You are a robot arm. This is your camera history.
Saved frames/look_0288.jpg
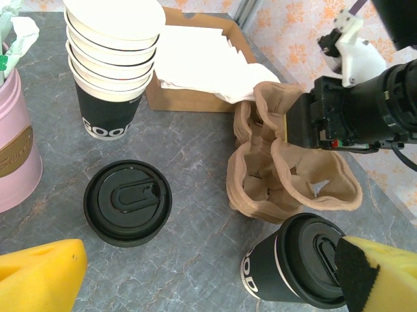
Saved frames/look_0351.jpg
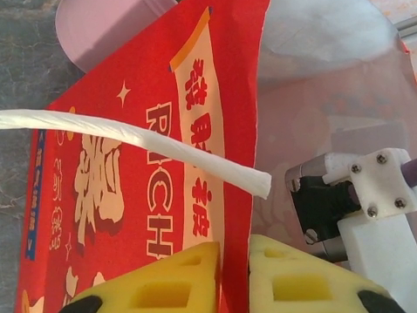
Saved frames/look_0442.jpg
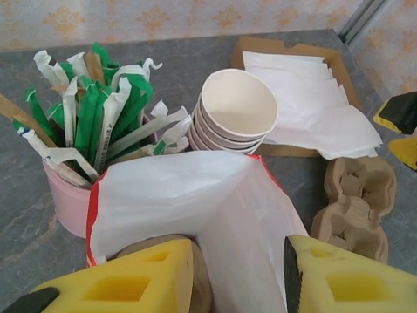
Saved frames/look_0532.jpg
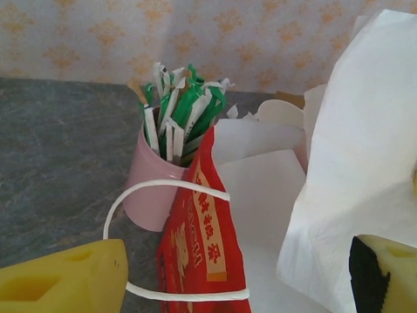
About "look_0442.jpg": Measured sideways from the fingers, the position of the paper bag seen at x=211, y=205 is 0.02 m left.
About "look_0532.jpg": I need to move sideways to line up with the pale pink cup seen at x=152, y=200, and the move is 0.11 m left.
